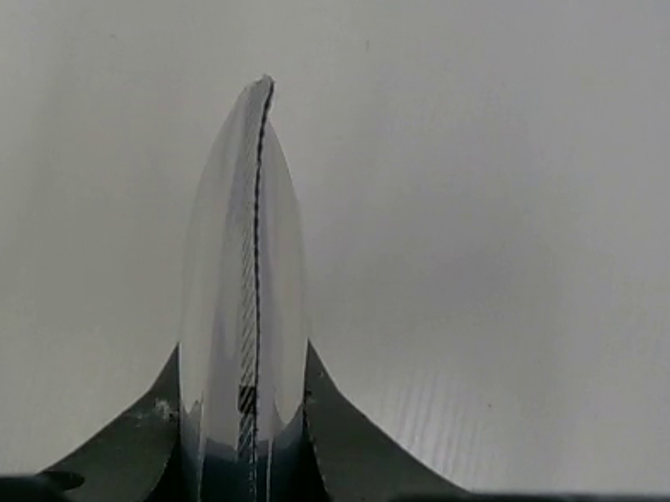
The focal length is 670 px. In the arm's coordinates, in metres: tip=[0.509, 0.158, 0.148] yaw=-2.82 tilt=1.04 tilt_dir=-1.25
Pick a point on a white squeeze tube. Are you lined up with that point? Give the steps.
White squeeze tube: pixel (241, 330)
Spot straight below the gripper: (249, 350)
Offset right in the image ~ -0.001 m
Offset up in the image ~ 0.001 m
Image right, in the arm's axes = (cos(yaw), sin(yaw)) = (cos(-2.82), sin(-2.82)) = (-0.949, -0.316)
Image up, in the arm's axes = (-sin(yaw), cos(yaw)) = (0.316, -0.949)
Move = offset right * image right + offset up * image up = -0.001 * (-0.949, -0.316) + 0.001 * (0.316, -0.949) = (0.001, -0.001) m
Goal = tip + move = (0.509, 0.158) + (0.001, -0.001) = (0.510, 0.157) m
Distance to move = sqrt(0.001**2 + (-0.001)**2) = 0.001 m
Lined up (within 0.02 m)? 0.001 < 0.02, so yes
